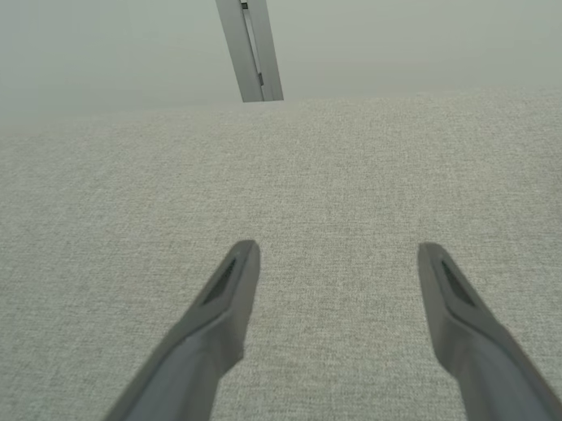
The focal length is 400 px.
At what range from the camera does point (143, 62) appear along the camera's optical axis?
2.427 ft

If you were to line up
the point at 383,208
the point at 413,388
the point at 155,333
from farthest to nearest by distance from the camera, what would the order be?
the point at 383,208
the point at 155,333
the point at 413,388

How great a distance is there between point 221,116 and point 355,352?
0.960ft

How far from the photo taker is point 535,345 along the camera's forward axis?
0.517ft

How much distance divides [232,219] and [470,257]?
14.1cm

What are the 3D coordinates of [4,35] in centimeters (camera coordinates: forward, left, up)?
(75.2, 48.6, 30.9)

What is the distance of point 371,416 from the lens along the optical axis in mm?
152

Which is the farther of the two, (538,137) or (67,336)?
(538,137)

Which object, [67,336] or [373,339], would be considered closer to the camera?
[373,339]

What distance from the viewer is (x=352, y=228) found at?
23.0cm

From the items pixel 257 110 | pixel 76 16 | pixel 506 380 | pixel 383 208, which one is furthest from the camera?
pixel 76 16

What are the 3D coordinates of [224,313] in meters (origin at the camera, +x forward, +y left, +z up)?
(0.083, 0.011, -0.021)

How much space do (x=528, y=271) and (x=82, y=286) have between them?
23.7 centimetres

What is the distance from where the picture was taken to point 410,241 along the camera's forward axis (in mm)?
214

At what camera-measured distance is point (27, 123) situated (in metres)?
0.498

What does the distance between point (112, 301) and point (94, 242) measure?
0.057 meters

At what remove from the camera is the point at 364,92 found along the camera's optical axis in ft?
2.291

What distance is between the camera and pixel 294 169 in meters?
0.289

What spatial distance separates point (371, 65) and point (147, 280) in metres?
0.570

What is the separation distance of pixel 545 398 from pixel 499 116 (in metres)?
0.309

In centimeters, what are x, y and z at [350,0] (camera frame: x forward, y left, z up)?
(61.5, -10.7, 32.4)

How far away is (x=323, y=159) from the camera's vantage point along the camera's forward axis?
0.960 feet

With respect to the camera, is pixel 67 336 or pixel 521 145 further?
pixel 521 145
